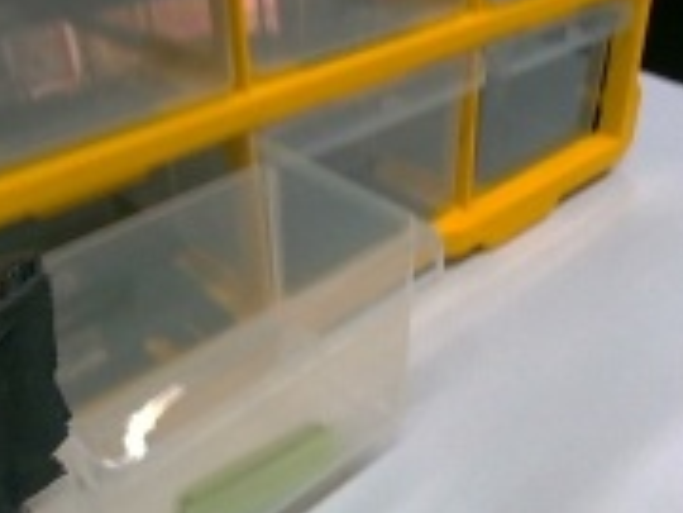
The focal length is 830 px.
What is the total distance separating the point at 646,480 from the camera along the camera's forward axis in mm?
290

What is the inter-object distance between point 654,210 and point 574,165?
50 millimetres

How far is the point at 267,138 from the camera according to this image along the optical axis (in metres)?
0.291

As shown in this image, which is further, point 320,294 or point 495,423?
point 495,423

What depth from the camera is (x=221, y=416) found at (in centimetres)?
21.7

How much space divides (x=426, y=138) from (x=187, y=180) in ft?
0.406

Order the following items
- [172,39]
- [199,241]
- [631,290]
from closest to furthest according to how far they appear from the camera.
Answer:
[172,39] → [199,241] → [631,290]

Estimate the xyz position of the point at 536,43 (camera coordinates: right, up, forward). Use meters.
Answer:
(0.090, 0.097, 0.375)

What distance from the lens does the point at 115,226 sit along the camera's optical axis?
25.3 cm

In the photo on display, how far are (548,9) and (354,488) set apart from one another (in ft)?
0.765

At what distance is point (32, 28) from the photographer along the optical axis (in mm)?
227

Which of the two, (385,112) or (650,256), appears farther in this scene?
(650,256)

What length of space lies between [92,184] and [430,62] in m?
0.151

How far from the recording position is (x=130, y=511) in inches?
8.20

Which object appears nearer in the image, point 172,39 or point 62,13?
point 62,13

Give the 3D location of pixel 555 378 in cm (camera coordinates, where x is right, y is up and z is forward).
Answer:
(8.8, -5.0, 33.5)

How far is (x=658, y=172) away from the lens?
1.559 feet

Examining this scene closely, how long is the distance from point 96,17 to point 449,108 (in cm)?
17.3

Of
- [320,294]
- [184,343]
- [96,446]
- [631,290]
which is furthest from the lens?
[631,290]

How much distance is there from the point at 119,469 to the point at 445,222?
0.243 m

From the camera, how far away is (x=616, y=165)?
0.485m

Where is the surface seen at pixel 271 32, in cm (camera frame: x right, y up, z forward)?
(-2.4, 7.7, 28.5)

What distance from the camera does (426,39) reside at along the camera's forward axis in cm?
33.2
